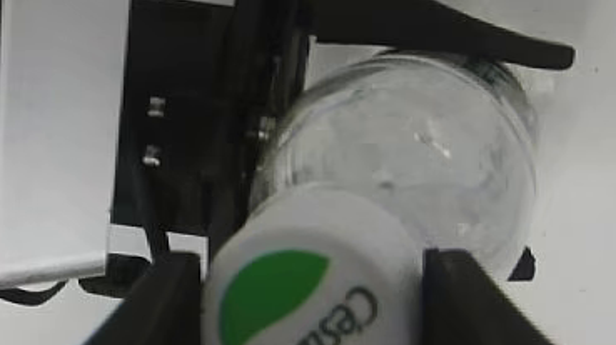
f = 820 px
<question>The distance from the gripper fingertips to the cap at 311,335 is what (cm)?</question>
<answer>Approx. 0.9 cm</answer>
